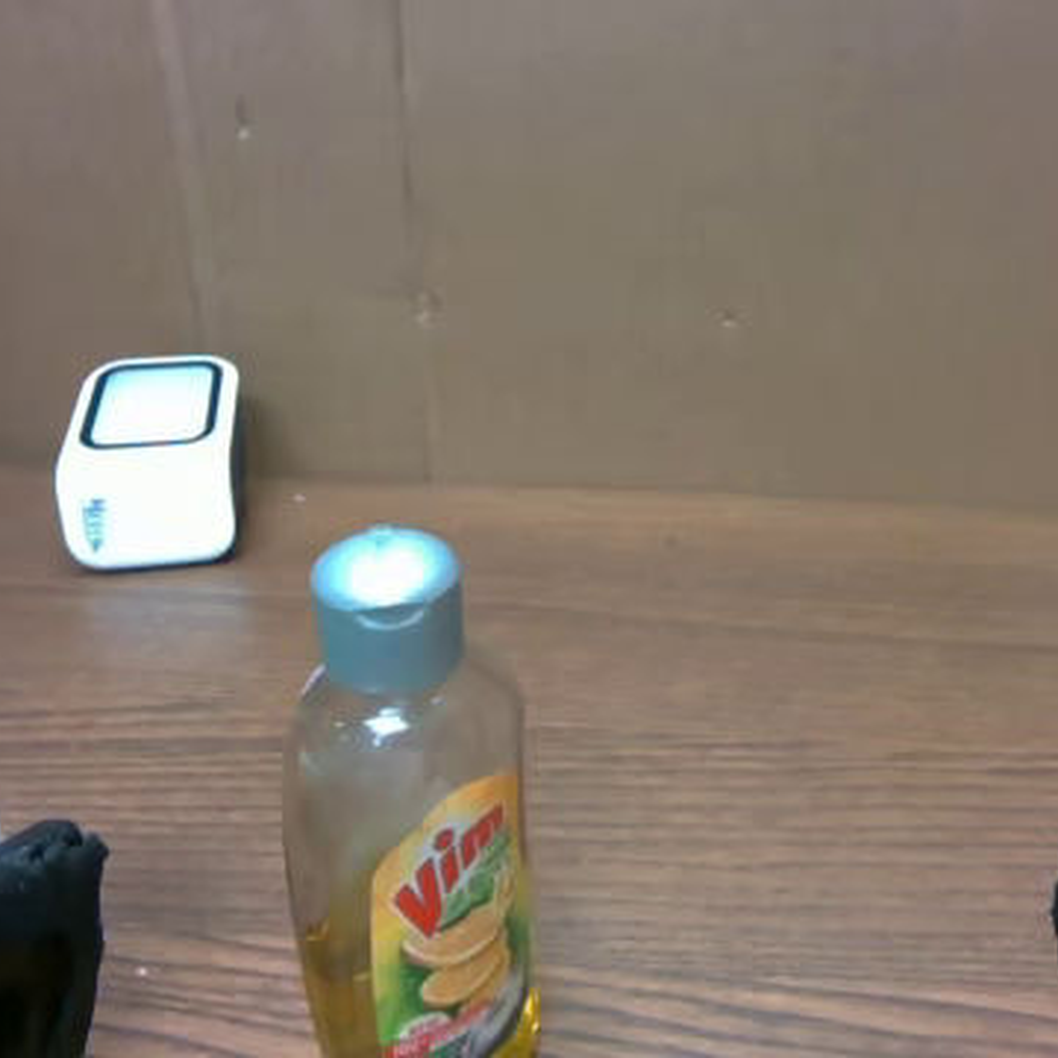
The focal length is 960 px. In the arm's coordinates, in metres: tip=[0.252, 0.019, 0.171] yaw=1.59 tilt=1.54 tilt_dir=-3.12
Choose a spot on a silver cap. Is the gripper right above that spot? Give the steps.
Silver cap: pixel (386, 574)
Where the gripper would land: below the picture
Error right in the picture: about -0.045 m
Error up in the picture: about 0.100 m
Picture right, in the arm's axes = (cos(yaw), sin(yaw)) = (cos(1.59), sin(1.59)) = (-0.019, 1.000)
Picture up, in the arm's axes = (-sin(yaw), cos(yaw)) = (-1.000, -0.019)
Move = error right * picture right + error up * picture up = -0.045 * (-0.019, 1.000) + 0.100 * (-1.000, -0.019) = (-0.099, -0.047) m
Goal = tip + move = (0.252, 0.019) + (-0.099, -0.047) = (0.153, -0.028) m
Length of the move = sqrt((-0.099)^2 + (-0.047)^2) = 0.110 m
Lined up (within 0.02 m)? 0.110 >= 0.02, so no
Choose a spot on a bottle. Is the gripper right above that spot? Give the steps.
Bottle: pixel (407, 809)
Where the gripper would land: below the picture
Error right in the picture: about -0.042 m
Error up in the picture: about 0.086 m
Picture right, in the arm's axes = (cos(yaw), sin(yaw)) = (cos(1.59), sin(1.59)) = (-0.019, 1.000)
Picture up, in the arm's axes = (-sin(yaw), cos(yaw)) = (-1.000, -0.019)
Move = error right * picture right + error up * picture up = -0.042 * (-0.019, 1.000) + 0.086 * (-1.000, -0.019) = (-0.085, -0.044) m
Goal = tip + move = (0.252, 0.019) + (-0.085, -0.044) = (0.167, -0.025) m
Length of the move = sqrt((-0.085)^2 + (-0.044)^2) = 0.096 m
Lined up (within 0.02 m)? 0.096 >= 0.02, so no
